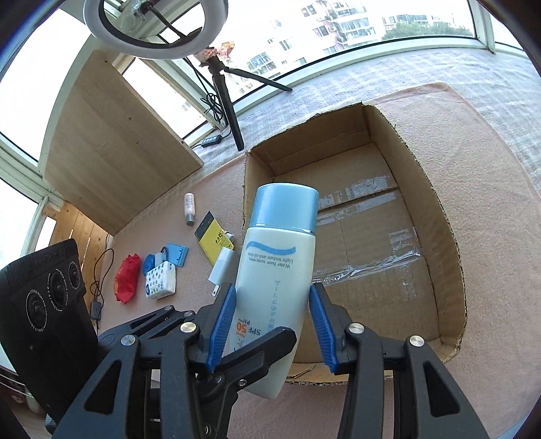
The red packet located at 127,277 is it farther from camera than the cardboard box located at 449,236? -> Yes.
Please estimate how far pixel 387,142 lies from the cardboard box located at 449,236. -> The segment joining pixel 387,142 and the cardboard box located at 449,236 has a length of 5.0 inches.
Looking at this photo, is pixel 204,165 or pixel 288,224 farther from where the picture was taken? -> Ranking pixel 204,165 and pixel 288,224 by depth, the farther comes out as pixel 204,165.
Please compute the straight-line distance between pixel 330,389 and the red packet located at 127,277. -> The estimated distance from the red packet located at 127,277 to pixel 330,389 is 17.8 inches.
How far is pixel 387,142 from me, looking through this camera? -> Pixel 387,142 lies at roughly 7.3 inches from the camera.
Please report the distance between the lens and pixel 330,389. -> Pixel 330,389 has a depth from the camera of 6.2 inches.
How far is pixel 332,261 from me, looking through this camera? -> The distance between the lens and pixel 332,261 is 8.2 inches.
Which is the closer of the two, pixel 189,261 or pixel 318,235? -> Of the two, pixel 189,261 and pixel 318,235, the one nearest the camera is pixel 318,235.
